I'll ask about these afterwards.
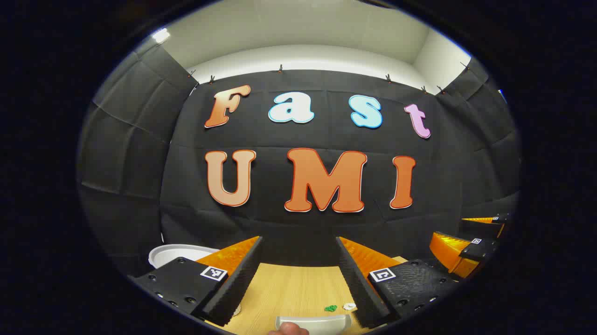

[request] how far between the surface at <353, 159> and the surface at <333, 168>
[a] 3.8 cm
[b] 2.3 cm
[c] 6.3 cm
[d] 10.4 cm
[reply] [d]
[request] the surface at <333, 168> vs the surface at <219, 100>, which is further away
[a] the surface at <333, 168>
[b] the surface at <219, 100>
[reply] [b]
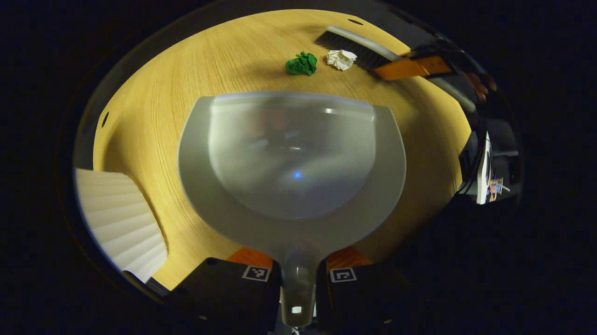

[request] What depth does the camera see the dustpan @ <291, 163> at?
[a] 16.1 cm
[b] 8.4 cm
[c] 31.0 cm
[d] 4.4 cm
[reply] [a]
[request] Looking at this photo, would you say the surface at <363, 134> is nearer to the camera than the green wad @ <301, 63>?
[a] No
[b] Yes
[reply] [b]
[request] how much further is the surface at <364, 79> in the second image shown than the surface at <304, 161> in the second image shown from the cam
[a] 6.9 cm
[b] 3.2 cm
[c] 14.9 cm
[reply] [a]
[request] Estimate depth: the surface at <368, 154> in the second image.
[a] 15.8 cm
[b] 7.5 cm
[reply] [a]
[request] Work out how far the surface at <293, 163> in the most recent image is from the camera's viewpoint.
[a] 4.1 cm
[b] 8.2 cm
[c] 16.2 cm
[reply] [c]
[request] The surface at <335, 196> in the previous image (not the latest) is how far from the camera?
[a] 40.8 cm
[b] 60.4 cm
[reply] [b]
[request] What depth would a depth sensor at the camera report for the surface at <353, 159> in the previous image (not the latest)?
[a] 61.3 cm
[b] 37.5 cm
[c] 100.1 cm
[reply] [a]
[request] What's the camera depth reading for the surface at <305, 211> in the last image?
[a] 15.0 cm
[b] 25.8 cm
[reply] [a]
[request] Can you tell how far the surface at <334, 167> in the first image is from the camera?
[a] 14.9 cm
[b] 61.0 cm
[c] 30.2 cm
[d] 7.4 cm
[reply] [b]
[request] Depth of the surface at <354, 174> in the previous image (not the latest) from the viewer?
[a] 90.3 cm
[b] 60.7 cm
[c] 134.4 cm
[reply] [b]
